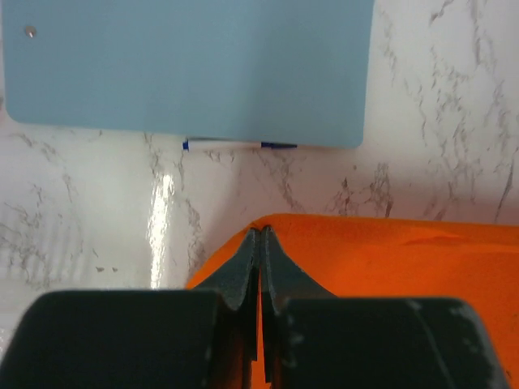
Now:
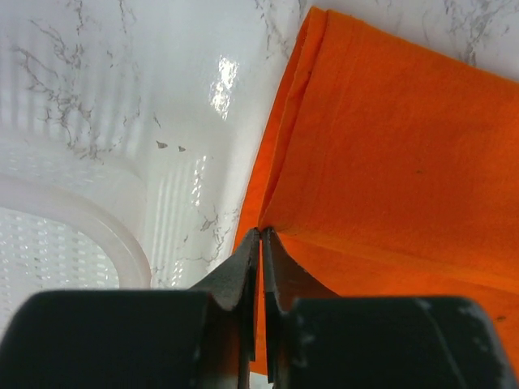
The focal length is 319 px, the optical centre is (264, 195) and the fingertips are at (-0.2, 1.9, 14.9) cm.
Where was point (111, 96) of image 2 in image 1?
[61, 242]
